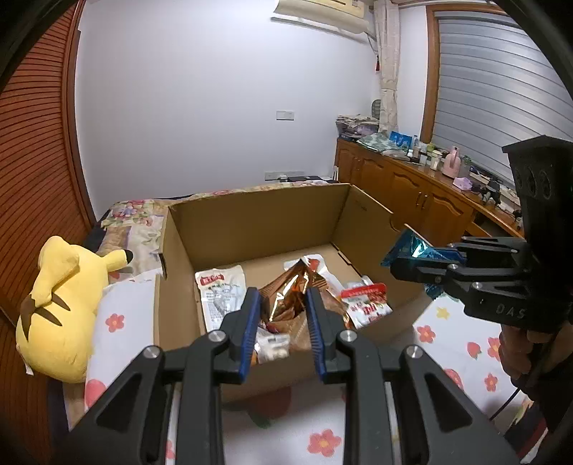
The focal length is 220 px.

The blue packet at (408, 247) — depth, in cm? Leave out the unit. 15.7
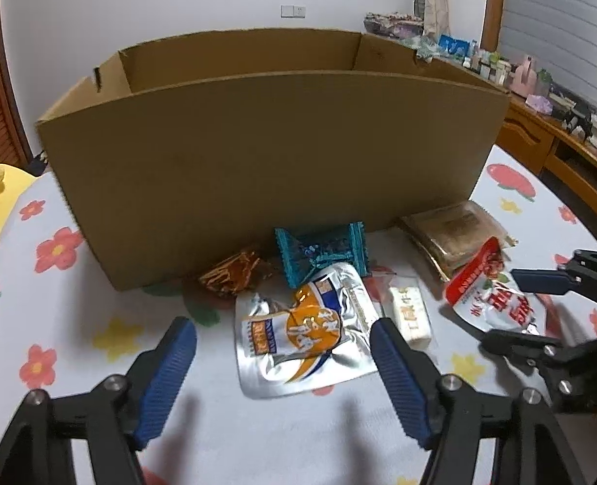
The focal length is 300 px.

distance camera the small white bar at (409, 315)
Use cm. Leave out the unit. 16.1
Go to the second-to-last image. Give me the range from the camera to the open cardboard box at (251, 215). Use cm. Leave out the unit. 33.7
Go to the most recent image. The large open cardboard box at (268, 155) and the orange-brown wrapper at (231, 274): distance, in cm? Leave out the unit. 7.2
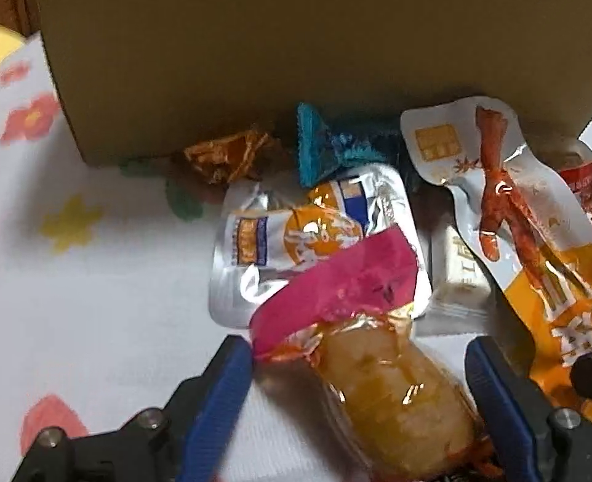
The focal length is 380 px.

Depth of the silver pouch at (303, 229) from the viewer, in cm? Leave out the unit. 14.0
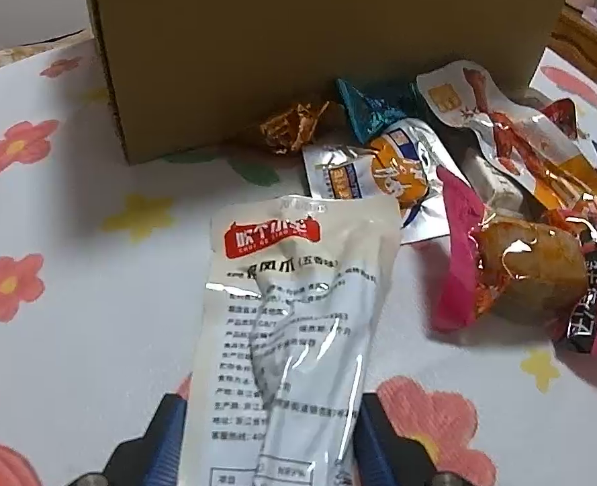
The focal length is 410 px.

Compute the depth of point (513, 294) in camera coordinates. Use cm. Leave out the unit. 14.1
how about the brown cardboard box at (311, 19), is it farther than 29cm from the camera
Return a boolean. False
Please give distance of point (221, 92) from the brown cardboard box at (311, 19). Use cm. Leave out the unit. 5.5
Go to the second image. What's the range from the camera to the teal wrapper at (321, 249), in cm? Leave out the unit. 18.6
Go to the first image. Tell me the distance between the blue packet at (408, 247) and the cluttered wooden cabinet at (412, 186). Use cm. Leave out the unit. 151.5
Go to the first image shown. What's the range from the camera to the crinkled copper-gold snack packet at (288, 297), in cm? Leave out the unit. 12.2
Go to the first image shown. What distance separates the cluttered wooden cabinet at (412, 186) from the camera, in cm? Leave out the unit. 137.1
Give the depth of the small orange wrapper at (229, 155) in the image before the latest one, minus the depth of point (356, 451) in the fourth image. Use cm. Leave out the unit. 5.9
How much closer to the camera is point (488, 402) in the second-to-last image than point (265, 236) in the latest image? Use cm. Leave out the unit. 7.3
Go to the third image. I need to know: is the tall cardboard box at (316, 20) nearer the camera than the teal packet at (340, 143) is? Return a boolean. True
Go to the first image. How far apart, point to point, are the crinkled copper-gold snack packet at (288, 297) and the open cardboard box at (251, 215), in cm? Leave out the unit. 23.2
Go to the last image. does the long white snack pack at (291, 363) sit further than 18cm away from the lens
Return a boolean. False
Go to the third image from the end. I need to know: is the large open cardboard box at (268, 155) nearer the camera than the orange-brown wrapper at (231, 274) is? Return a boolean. True
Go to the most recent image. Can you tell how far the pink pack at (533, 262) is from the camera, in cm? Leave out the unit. 13.7
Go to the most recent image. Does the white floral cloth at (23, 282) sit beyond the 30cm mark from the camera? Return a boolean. False
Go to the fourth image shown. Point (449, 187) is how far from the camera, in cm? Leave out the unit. 15.3
